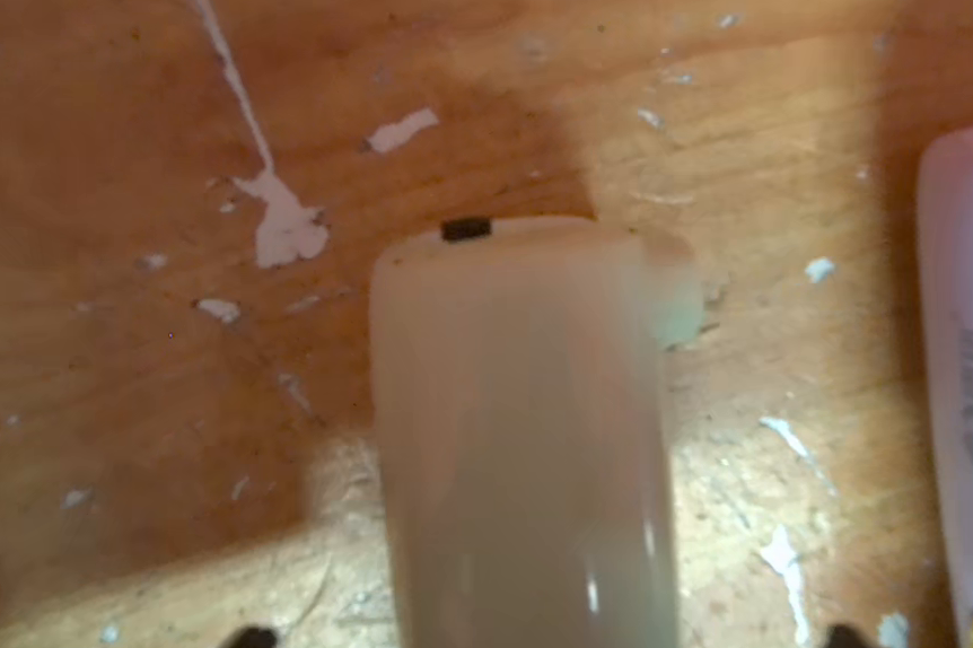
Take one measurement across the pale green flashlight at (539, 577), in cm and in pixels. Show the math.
Real span ≈ 3.3 cm
Edges: (392, 583), (676, 573)
Apparent span = sqrt((676 - 392)^2 + (583 - 573)^2) = 284 px
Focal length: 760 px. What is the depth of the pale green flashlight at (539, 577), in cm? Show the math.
Depth = focal length * real span / apparent span = 760 * 3.3 / 284 = 8.8 cm
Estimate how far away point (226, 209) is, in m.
0.104
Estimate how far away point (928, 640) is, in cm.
13.7
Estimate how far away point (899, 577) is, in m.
0.134
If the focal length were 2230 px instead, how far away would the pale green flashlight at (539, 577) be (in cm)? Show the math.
Depth = focal length * real span / apparent span = 2230 * 3.3 / 284 = 25.9 cm
